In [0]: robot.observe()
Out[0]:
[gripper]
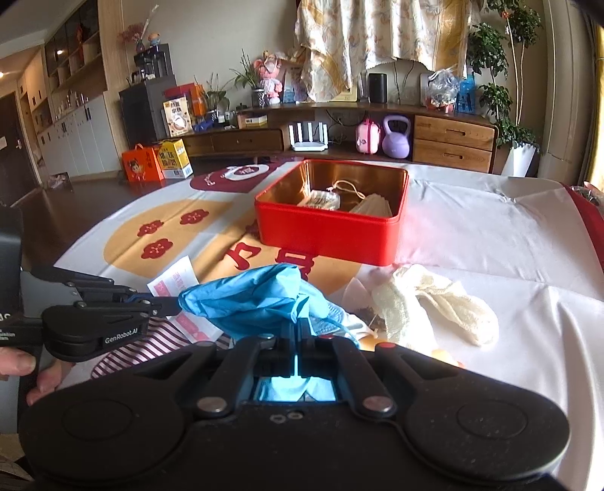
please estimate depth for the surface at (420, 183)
50.8 centimetres

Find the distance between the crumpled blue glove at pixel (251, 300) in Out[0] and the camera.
15.4 centimetres

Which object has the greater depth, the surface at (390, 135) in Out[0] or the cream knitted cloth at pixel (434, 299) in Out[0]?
the surface at (390, 135) in Out[0]

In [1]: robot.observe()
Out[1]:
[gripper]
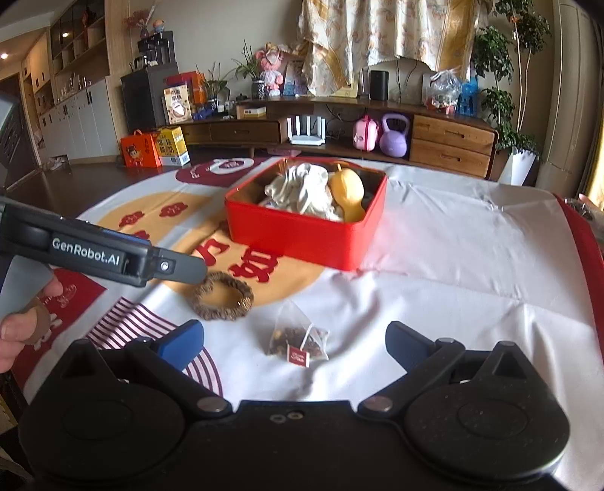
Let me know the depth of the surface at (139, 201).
52.2 centimetres

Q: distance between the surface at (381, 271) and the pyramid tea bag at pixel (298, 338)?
13.6 centimetres

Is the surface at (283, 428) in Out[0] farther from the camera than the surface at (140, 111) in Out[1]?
no

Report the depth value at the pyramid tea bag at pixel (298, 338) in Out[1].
24.2 centimetres

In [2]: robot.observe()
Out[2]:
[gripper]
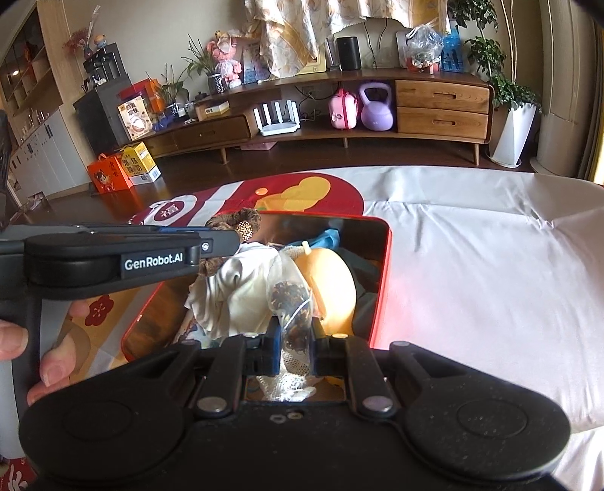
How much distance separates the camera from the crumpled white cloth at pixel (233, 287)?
19.2 centimetres

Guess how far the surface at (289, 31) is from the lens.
123.0 centimetres

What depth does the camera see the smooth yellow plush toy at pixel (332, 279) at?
18.5 centimetres

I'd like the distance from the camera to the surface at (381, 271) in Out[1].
31.9 centimetres

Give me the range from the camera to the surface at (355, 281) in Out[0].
30.9 centimetres

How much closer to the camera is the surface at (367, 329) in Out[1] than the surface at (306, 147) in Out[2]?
143.4 centimetres

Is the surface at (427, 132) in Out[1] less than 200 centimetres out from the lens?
yes

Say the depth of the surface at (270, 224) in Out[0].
35.6 centimetres

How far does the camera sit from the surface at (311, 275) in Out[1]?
32.5 centimetres

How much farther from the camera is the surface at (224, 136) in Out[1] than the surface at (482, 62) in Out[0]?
84.5 centimetres

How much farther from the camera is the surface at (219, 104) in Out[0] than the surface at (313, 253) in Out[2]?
189.6 centimetres

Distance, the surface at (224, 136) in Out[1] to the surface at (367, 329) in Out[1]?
202.6 centimetres

